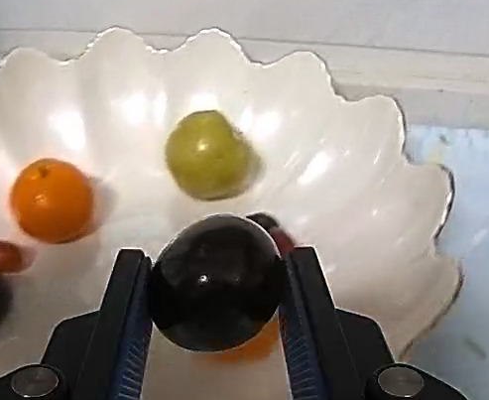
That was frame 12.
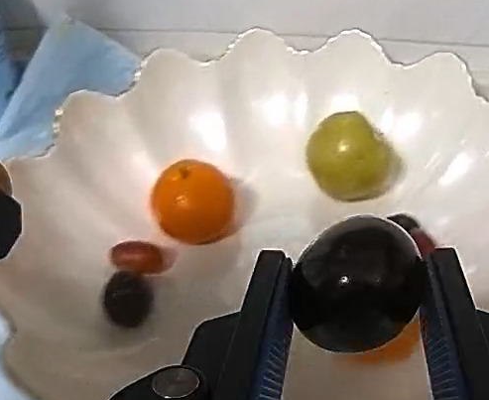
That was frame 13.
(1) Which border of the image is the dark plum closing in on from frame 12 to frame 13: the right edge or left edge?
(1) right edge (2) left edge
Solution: 1
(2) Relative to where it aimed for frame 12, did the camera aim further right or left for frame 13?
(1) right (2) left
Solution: 2
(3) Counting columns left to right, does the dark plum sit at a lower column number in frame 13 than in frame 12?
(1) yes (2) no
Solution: 2
